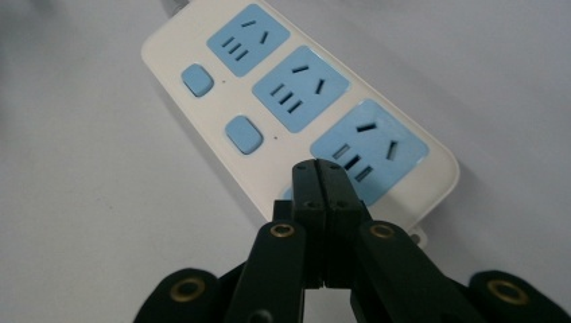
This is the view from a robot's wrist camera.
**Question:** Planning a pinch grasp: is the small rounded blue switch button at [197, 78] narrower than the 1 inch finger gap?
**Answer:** Yes

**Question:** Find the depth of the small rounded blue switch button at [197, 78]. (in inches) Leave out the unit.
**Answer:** 6

